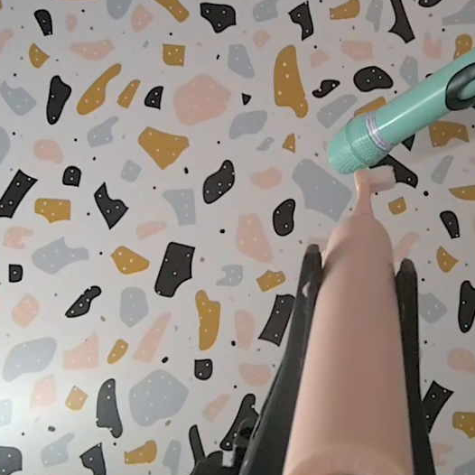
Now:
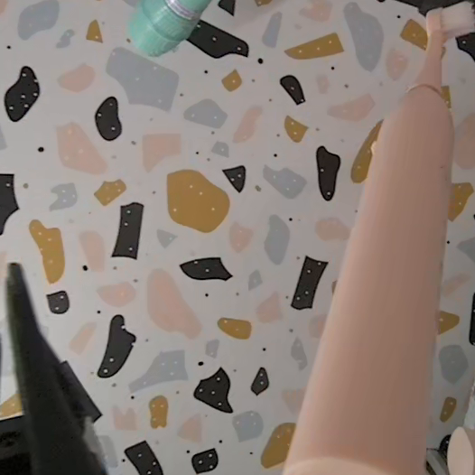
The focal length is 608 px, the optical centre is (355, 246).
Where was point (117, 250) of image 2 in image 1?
[264, 334]
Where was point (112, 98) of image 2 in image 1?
[291, 200]
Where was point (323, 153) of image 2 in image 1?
[467, 287]
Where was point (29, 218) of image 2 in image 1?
[197, 288]
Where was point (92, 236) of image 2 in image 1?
[246, 316]
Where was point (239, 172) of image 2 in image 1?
hidden
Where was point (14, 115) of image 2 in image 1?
[208, 198]
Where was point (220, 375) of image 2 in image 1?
out of view
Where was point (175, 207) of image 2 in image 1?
hidden
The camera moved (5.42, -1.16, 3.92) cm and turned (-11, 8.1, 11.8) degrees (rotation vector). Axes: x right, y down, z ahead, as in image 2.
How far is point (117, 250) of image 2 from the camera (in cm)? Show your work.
Match in image 1: (264, 334)
Lens distortion: small, but non-square pixels can throw off triangulation
Depth by eye ≈ 60.0 cm
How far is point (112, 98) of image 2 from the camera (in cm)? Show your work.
Match in image 1: (291, 200)
Lens distortion: small, but non-square pixels can throw off triangulation
Depth by eye ≈ 58.8 cm
